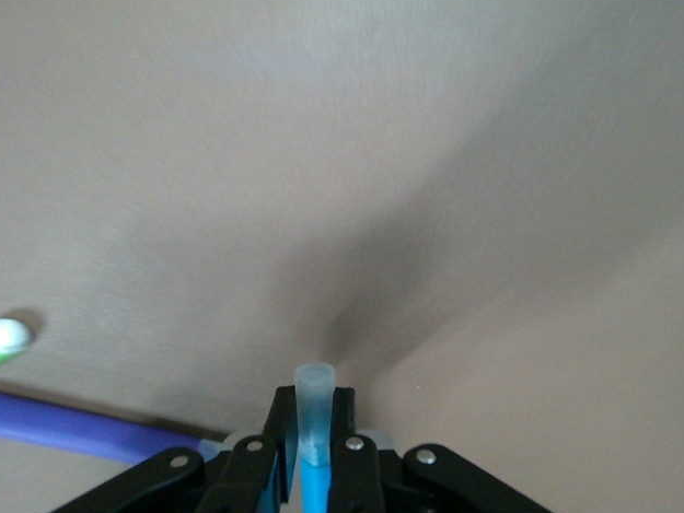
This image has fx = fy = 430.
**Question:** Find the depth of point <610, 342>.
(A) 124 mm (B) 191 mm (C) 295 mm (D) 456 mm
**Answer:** B

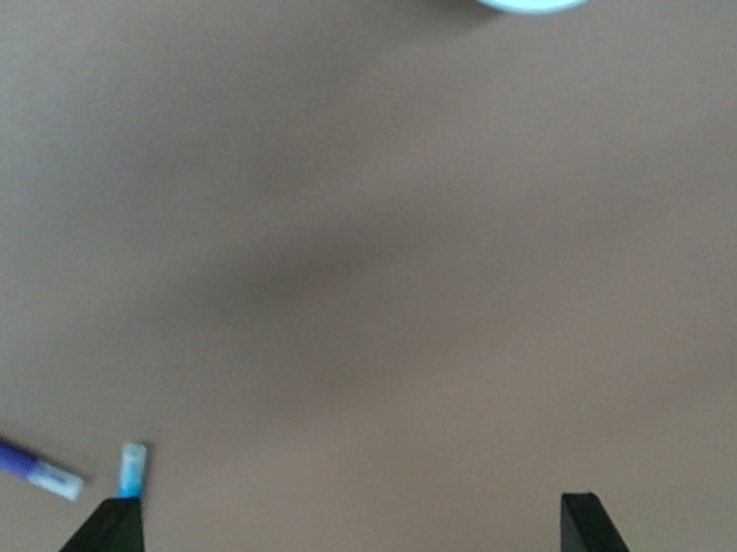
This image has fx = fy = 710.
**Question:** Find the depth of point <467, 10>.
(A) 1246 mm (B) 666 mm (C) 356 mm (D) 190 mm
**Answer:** C

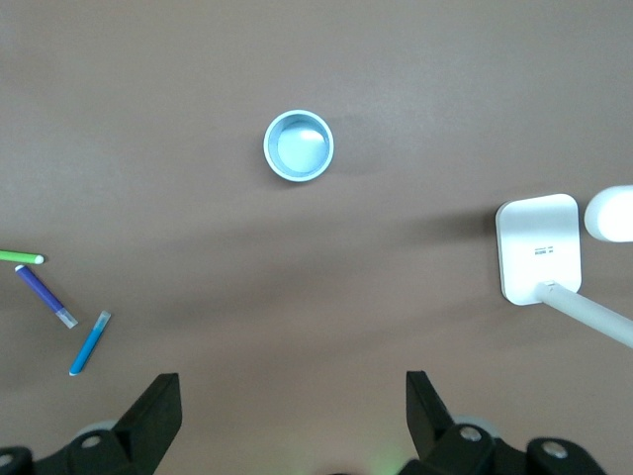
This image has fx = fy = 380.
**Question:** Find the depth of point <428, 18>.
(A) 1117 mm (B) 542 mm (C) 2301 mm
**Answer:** B

